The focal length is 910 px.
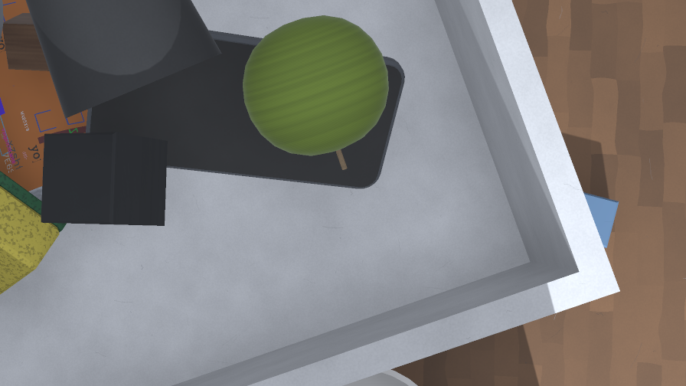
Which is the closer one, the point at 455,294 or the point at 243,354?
the point at 455,294

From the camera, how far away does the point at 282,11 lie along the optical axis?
517mm

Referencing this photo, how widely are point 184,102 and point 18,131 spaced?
3.32 inches

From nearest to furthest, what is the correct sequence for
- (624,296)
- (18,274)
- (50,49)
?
(50,49) < (18,274) < (624,296)

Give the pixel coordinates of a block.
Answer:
(103, 179)

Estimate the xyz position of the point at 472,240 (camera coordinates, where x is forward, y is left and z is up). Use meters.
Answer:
(0.500, -0.071, -0.026)

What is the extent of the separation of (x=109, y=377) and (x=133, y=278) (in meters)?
0.058

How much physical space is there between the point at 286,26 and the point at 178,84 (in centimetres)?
7.1

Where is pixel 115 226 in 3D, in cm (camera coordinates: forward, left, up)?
(52.0, 13.1, -1.9)

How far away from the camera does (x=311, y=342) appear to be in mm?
461

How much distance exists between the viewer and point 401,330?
34.6 cm

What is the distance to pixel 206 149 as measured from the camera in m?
0.461

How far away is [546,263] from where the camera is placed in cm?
42.4

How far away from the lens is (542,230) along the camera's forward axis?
0.395 m

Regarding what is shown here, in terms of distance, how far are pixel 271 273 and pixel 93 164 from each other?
5.58 inches

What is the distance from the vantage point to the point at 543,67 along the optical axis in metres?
0.504

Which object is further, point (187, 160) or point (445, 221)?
point (445, 221)

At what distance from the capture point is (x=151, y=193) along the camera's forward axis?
42.2cm
